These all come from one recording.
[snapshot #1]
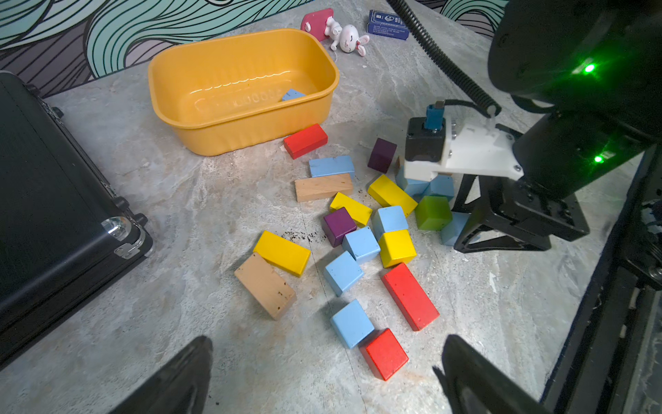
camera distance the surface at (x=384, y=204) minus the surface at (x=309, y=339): 0.071m
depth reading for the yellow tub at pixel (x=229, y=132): 0.300m
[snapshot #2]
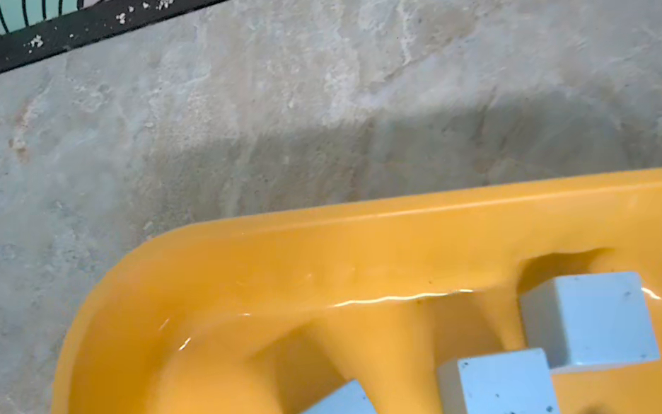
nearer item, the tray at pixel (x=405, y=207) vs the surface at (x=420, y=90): the tray at pixel (x=405, y=207)
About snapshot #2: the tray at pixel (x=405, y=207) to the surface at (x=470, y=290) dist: 0.073m
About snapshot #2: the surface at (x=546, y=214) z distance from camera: 0.166m
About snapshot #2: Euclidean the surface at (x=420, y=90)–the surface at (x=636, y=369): 0.145m
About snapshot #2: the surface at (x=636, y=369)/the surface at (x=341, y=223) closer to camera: the surface at (x=341, y=223)
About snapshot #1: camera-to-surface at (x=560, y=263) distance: 0.293m
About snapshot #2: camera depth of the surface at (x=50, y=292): 0.203m
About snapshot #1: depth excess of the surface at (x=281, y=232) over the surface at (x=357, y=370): 0.061m
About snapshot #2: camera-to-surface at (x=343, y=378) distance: 0.192m
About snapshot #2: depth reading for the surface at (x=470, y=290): 0.207m
